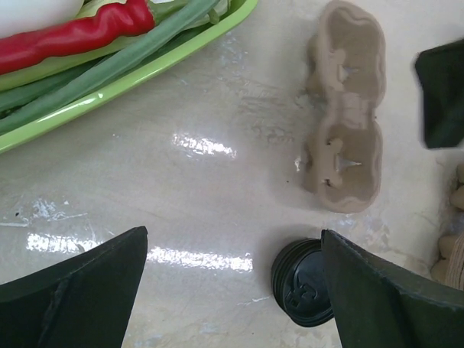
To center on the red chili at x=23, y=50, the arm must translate left.
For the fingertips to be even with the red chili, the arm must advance 116 mm.
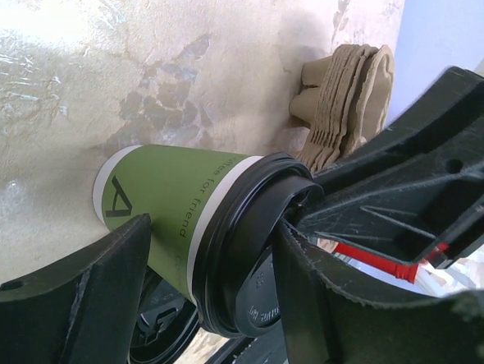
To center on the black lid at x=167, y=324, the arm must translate left.
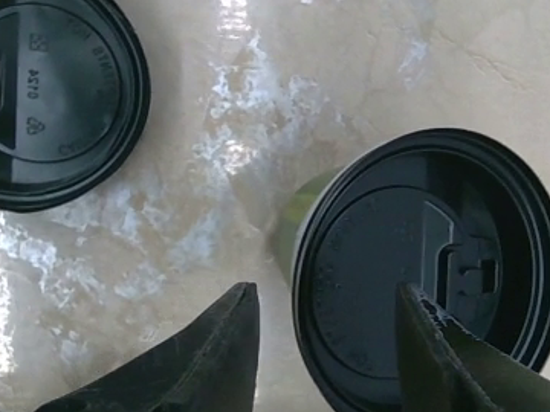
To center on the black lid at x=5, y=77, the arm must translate left.
